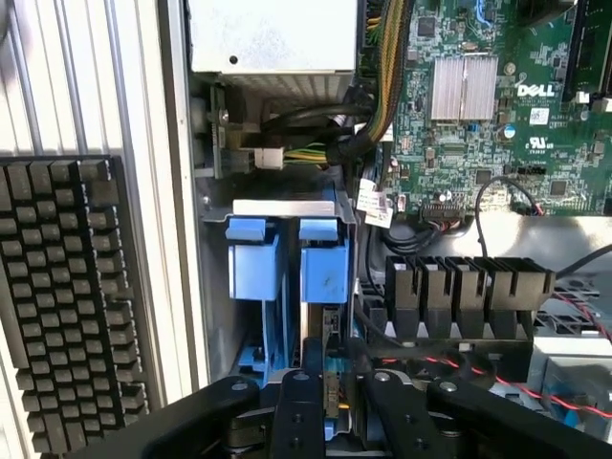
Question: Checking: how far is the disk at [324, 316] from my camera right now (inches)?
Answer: 7.3 inches

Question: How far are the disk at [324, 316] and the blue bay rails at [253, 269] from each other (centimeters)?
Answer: 4.3 centimeters

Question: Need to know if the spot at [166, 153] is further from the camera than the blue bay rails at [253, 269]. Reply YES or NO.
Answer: YES

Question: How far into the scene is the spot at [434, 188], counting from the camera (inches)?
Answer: 11.7 inches

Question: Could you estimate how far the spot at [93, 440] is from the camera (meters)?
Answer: 0.369 meters

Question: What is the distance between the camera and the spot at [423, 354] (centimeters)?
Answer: 21.2 centimeters

